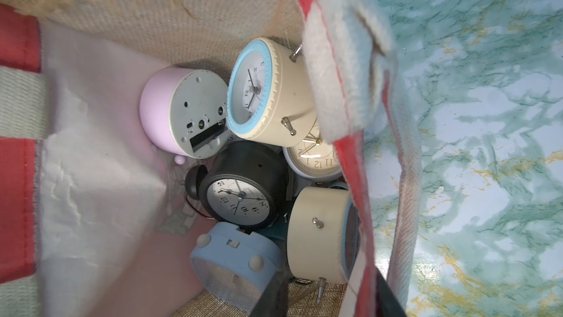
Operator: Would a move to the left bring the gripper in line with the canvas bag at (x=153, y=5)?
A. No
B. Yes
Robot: B.
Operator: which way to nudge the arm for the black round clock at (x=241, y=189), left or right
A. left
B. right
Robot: A.
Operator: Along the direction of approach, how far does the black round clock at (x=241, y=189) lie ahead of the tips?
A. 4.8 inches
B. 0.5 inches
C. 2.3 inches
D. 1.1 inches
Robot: A.
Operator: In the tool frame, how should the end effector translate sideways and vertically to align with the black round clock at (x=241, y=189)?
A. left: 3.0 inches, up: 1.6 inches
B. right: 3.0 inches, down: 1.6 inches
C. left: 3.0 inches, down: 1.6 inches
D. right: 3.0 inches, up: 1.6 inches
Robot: C.
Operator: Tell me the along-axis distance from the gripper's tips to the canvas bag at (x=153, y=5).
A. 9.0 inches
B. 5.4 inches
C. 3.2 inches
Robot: C.
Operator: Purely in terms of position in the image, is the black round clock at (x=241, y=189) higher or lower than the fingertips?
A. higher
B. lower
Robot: A.
